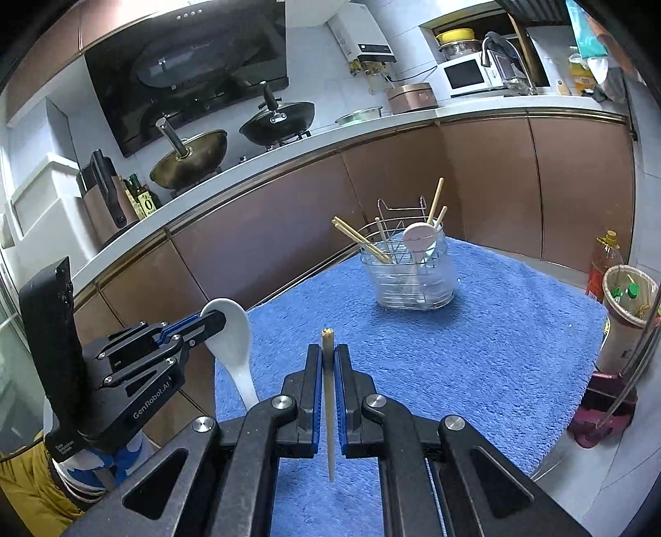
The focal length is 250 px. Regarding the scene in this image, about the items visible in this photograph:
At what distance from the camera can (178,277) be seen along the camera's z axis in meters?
0.593

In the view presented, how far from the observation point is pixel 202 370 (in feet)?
2.223

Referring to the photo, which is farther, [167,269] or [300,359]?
[167,269]

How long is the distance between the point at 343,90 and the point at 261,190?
1.136 m

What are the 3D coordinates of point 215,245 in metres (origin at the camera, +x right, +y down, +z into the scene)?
(-0.296, -0.111, 0.625)

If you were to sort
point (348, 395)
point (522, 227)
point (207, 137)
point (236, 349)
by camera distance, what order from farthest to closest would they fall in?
point (522, 227) → point (207, 137) → point (236, 349) → point (348, 395)

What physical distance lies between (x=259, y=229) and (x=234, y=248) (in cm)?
8.7

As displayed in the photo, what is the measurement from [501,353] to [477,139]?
3.256 ft

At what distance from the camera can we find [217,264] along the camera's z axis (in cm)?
64.1

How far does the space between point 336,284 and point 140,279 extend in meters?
0.513

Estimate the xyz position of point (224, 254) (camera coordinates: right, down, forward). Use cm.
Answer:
(-27.6, -8.9, 64.5)

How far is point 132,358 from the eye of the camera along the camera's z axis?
153mm

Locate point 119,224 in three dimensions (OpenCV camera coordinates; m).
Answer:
(-0.551, -0.168, 0.493)

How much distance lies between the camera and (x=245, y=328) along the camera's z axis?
0.215 metres

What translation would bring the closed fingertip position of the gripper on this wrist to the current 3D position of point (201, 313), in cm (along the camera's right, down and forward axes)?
(-10.5, -1.5, 6.2)

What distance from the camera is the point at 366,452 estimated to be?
66mm

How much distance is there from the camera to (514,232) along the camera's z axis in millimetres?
914

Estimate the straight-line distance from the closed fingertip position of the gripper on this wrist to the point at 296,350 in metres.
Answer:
0.321

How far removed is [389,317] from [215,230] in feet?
1.601

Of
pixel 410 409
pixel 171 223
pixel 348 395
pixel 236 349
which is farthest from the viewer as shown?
pixel 171 223

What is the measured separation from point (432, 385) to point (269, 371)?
26.7cm

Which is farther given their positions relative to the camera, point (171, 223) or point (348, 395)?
point (171, 223)

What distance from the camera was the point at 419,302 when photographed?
0.386 meters

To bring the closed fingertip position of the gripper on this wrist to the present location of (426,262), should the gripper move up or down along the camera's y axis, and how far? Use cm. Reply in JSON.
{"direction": "up", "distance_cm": 7.2}

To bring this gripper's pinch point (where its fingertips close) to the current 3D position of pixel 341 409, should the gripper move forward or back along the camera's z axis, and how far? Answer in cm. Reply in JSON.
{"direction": "back", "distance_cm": 5.0}

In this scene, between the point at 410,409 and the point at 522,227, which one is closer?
the point at 410,409

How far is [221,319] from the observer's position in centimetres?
19.7
